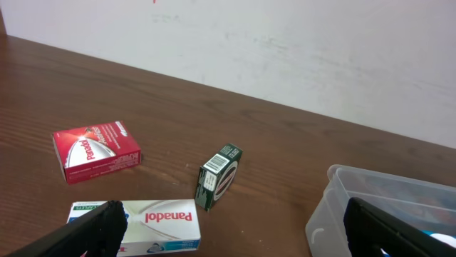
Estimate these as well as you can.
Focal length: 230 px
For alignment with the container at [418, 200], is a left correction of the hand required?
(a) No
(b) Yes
(a)
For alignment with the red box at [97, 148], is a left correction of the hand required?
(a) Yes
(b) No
(a)
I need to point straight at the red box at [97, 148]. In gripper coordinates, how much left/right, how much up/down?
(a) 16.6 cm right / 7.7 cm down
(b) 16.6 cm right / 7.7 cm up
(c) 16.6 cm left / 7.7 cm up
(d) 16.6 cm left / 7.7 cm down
(d)
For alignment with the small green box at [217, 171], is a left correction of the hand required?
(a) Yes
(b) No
(a)
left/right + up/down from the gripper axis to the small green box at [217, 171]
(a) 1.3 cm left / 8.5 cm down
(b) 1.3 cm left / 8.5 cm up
(a)
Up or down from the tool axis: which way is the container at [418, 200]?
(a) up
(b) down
(b)
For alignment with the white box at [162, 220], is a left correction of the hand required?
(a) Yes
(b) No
(a)
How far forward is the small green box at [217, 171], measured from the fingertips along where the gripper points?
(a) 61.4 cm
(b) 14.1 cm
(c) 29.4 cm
(b)
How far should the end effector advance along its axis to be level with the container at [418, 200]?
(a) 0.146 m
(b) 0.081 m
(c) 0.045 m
(a)
